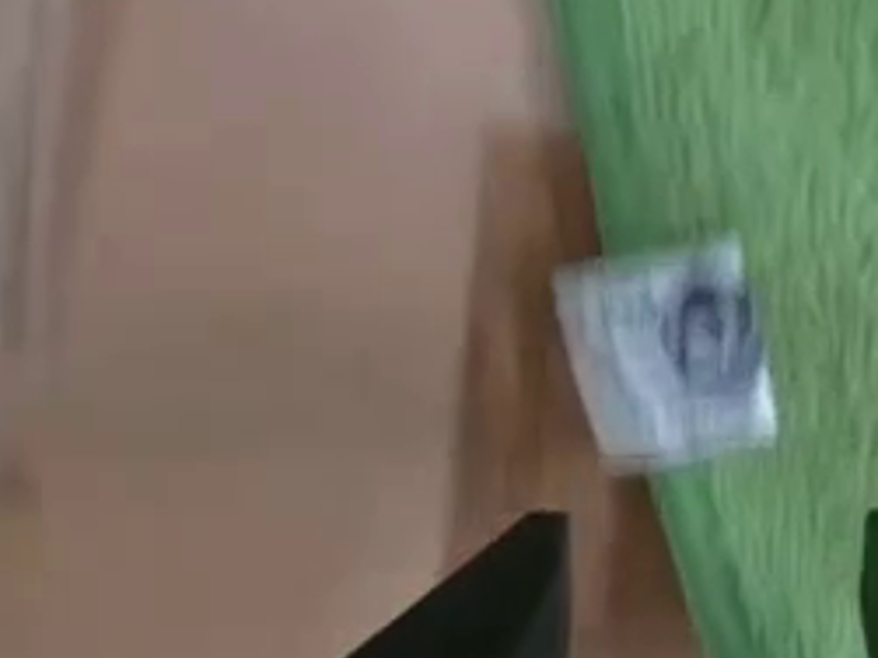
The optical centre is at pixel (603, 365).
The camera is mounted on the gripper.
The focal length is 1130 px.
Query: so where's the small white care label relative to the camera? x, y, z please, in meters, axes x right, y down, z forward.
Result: [0.005, -0.006, 0.114]
